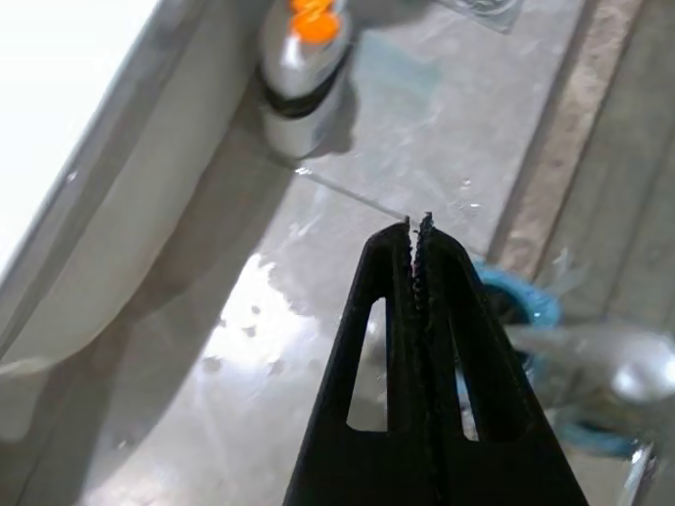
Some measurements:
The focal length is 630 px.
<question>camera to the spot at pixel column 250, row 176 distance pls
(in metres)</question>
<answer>0.669 m</answer>
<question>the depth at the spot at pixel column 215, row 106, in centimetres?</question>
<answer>61.6 cm</answer>
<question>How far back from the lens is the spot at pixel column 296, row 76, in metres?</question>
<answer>0.468 m</answer>
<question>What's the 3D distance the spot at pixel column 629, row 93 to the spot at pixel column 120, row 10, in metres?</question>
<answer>0.576 m</answer>
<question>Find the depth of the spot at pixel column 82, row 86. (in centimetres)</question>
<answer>25.3 cm</answer>
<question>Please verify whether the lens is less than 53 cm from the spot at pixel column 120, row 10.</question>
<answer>yes</answer>
